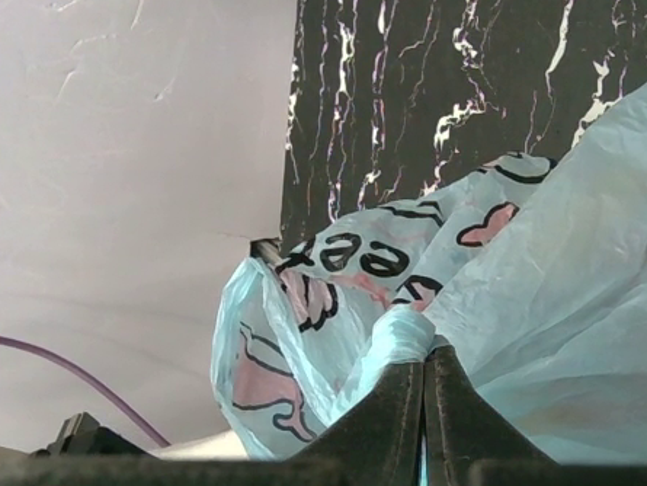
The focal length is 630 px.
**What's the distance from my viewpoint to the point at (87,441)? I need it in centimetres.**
24.6

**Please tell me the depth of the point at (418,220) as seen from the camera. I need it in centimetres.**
32.3

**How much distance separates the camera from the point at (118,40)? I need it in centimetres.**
64.5

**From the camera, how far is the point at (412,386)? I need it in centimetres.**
10.8

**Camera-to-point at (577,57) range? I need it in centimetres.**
39.1

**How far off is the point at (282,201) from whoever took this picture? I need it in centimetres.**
74.6

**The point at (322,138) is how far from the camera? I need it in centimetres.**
66.1

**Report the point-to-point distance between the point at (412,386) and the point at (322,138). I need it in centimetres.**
56.8

